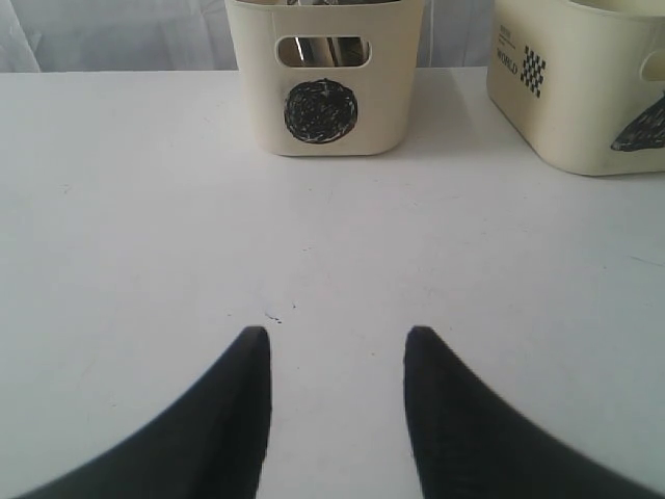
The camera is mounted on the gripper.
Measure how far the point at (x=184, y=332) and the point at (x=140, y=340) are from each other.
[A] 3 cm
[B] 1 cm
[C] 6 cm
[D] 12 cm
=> [A] 3 cm
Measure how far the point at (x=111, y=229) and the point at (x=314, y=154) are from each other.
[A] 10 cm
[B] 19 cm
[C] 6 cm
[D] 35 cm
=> [B] 19 cm
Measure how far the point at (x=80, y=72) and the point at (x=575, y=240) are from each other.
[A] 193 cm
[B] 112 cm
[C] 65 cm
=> [C] 65 cm
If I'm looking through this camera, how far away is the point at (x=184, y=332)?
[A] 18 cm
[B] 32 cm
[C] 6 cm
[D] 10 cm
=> [B] 32 cm
